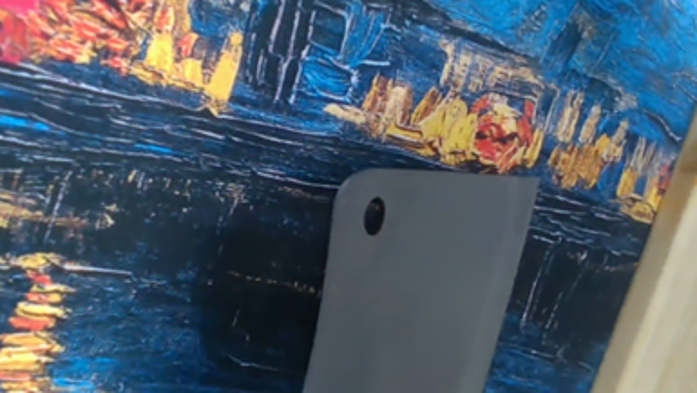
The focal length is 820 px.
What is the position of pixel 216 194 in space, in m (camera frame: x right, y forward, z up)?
(-0.038, 0.233, 0.001)

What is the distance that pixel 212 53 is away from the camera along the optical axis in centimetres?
22.3

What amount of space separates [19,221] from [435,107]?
0.428 ft

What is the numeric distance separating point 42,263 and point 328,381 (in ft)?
0.340

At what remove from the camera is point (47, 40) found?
0.198 metres

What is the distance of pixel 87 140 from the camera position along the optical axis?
211 mm

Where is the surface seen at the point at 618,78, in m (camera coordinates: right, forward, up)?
(0.095, 0.299, 0.041)

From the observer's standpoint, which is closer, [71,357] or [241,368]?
[71,357]

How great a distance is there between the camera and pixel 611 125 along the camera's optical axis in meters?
0.305

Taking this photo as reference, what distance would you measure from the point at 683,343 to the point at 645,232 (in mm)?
51

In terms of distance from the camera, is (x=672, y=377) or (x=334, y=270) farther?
(x=672, y=377)

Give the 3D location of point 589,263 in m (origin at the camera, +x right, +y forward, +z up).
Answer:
(0.093, 0.321, -0.026)

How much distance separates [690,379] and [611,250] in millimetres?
76

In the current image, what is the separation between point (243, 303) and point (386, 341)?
0.187 ft

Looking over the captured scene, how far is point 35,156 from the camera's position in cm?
20.4

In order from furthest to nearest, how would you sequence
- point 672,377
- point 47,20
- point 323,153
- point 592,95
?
point 672,377 > point 592,95 > point 323,153 > point 47,20

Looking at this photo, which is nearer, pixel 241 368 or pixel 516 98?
pixel 241 368

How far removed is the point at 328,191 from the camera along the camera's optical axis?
0.251m

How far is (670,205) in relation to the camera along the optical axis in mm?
330

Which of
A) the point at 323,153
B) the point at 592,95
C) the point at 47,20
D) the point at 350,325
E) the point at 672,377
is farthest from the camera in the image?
the point at 672,377

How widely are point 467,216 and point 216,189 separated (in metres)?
0.094

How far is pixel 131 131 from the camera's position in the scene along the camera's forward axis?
0.708 ft

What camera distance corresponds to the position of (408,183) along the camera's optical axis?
0.870 feet
